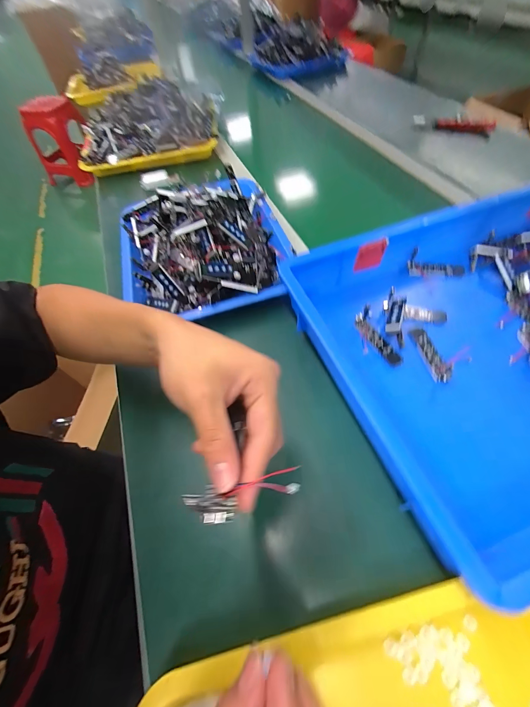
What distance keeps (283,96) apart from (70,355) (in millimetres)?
1358

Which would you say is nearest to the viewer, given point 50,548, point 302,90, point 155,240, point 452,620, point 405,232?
point 452,620

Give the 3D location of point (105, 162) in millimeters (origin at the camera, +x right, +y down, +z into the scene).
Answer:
(-376, -449, 687)

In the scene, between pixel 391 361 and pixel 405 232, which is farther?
pixel 405 232

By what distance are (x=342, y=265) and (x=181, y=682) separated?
43.3 cm

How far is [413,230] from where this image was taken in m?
0.40

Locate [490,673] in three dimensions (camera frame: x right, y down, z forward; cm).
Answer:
(16.1, 22.9, 20.8)

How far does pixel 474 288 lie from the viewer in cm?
42.7

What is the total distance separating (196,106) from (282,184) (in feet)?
5.54

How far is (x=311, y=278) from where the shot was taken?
0.40 m

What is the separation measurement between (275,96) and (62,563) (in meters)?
1.60

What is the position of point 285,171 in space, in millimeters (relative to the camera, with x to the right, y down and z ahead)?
(148, -1297, 2075)

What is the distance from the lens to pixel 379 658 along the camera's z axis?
21.6cm

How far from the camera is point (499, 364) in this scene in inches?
13.55

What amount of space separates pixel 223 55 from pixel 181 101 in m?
1.31

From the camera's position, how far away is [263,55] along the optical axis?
1136 millimetres

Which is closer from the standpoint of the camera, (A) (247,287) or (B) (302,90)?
(A) (247,287)

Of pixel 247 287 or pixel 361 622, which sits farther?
pixel 247 287

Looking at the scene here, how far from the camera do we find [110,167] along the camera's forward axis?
0.68 metres

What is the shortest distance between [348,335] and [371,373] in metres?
0.06

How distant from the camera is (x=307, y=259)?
0.38 meters

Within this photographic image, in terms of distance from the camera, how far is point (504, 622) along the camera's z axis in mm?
222

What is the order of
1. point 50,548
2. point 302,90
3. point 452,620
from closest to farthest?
point 452,620
point 50,548
point 302,90
